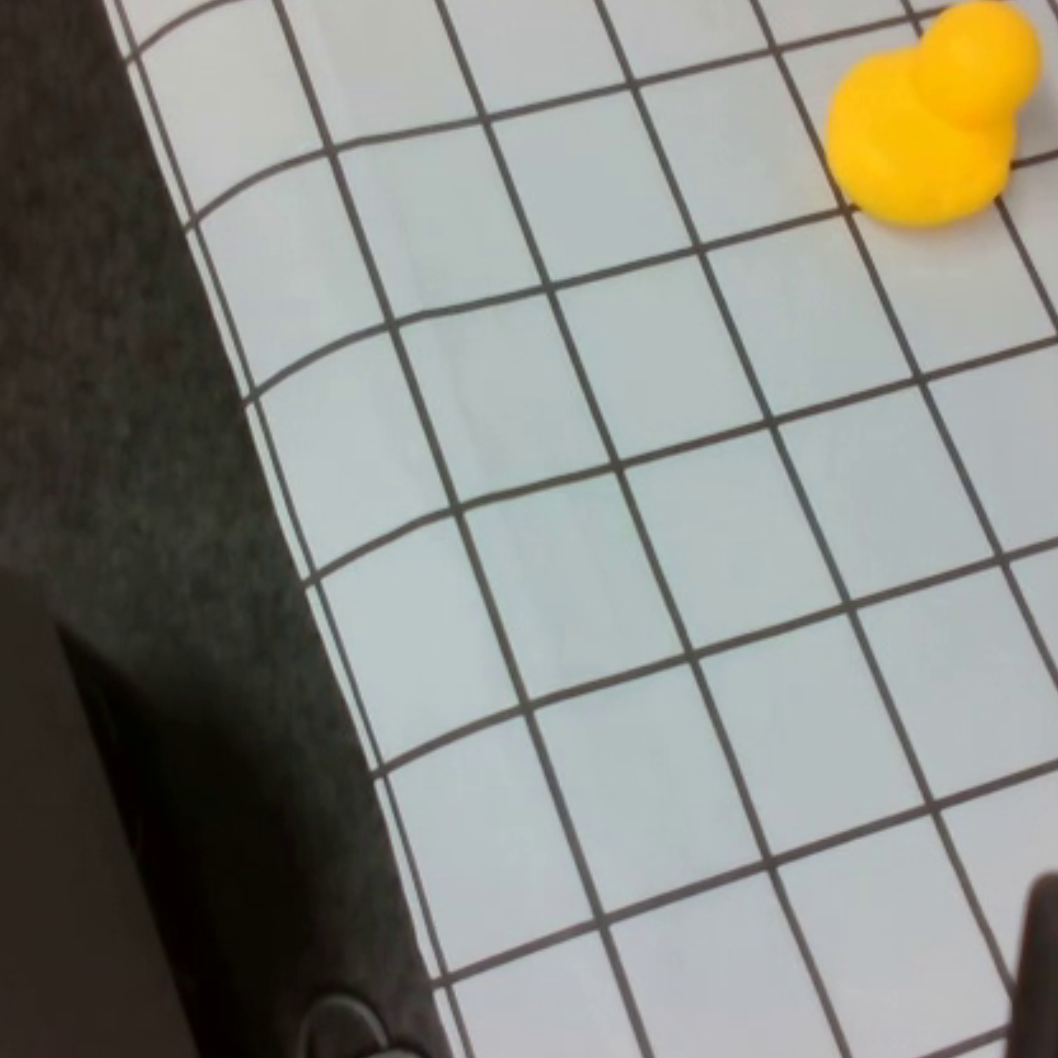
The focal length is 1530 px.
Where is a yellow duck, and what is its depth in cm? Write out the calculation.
Pixel: (937, 115)
Edges: (841, 81), (1017, 133)
Size in the image = √((1017 − 841)² + (133 − 81)²) = 184 px
Real size ≈ 4.5 cm
Distance from the camera = focal length × real size ÷ size in the image = 1530 × 4.5 ÷ 184 = 37.4 cm
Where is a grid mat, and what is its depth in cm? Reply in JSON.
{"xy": [731, 570], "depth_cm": 36.2}
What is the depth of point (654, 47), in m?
0.40
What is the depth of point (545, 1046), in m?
0.33
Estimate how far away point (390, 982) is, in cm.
112.9
